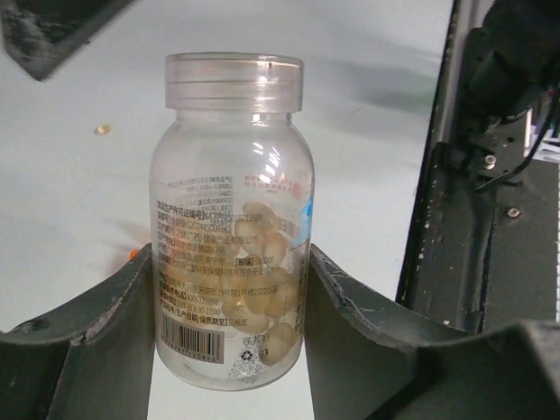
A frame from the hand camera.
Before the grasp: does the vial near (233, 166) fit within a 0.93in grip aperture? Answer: No.
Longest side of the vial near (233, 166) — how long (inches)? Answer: ~3.6in.
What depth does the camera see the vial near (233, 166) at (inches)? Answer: ~3.8in.
